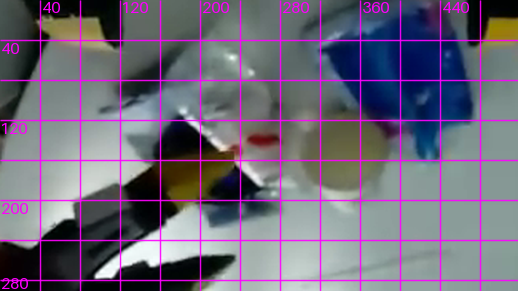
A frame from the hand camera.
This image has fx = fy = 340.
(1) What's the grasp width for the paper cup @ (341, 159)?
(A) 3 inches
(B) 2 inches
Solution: (A) 3 inches
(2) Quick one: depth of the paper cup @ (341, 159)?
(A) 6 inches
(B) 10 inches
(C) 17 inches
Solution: (B) 10 inches
